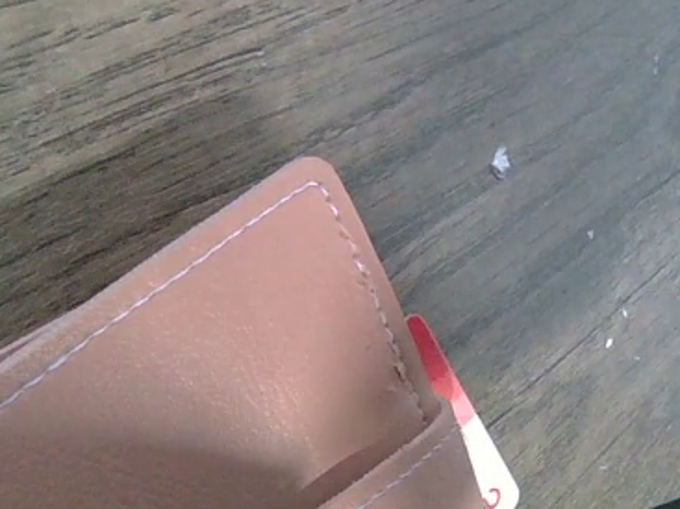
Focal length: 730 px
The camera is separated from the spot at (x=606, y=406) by 17.6 centimeters.
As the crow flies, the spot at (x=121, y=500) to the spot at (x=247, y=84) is 6.2 centimeters.
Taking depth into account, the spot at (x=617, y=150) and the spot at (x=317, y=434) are 11.3 centimeters apart.
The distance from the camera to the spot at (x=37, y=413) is 7.4 centimeters.
